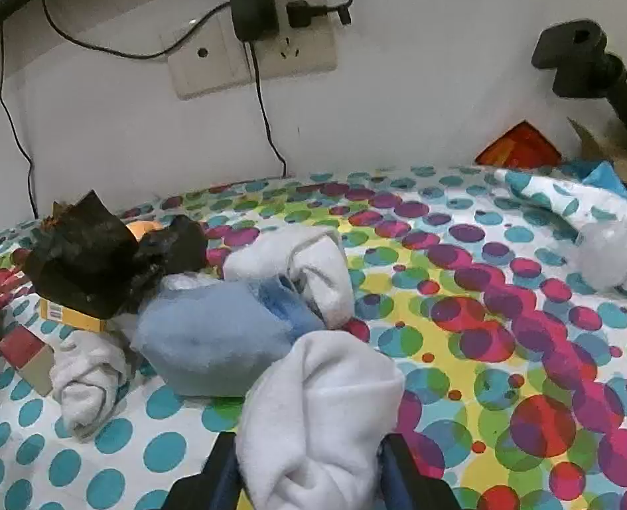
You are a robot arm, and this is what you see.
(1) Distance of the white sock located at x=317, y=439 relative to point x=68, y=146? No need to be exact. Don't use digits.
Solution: Five hundred sixteen millimetres
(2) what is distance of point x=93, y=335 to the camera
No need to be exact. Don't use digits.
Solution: Two hundred twenty-one millimetres
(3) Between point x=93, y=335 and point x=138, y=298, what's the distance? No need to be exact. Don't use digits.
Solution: Fifty-six millimetres
